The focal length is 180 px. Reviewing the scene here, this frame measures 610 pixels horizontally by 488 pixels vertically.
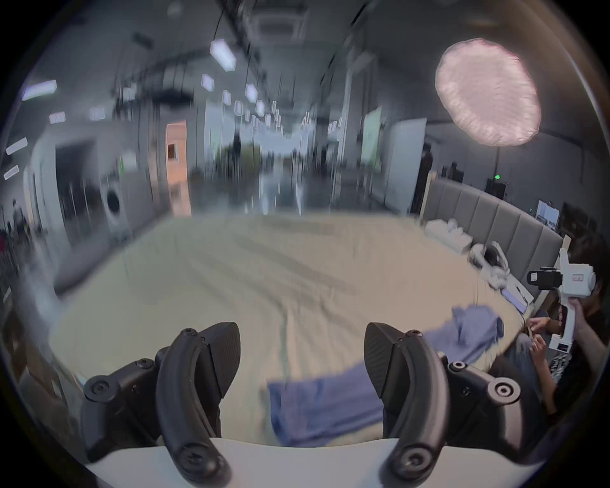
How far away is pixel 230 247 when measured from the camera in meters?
0.699

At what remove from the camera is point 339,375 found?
0.280 metres

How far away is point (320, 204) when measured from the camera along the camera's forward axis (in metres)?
3.462

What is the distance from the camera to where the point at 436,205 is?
114.2 centimetres

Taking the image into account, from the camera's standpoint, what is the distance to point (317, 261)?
0.645m

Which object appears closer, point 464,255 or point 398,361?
point 398,361

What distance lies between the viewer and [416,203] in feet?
8.987

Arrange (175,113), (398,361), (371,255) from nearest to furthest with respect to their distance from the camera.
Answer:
(398,361), (371,255), (175,113)

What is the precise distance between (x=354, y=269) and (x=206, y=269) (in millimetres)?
507

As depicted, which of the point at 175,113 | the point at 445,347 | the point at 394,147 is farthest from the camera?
the point at 175,113

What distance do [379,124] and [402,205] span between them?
1.994 m

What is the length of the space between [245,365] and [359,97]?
719.7cm

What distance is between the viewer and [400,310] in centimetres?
43.9

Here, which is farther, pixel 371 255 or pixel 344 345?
pixel 371 255

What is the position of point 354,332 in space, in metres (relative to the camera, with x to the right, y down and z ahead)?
(0.115, 0.203, 0.377)

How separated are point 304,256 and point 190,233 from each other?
60.7 centimetres

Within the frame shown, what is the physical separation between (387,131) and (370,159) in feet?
2.731

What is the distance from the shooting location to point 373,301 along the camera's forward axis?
0.469 m

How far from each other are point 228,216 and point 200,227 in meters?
0.210

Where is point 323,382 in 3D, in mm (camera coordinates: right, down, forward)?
(34, 253, 267)

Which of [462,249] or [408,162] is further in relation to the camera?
[408,162]

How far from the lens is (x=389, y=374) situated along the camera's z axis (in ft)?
0.231

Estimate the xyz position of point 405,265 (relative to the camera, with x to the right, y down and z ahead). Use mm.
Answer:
(404, 83, 652)
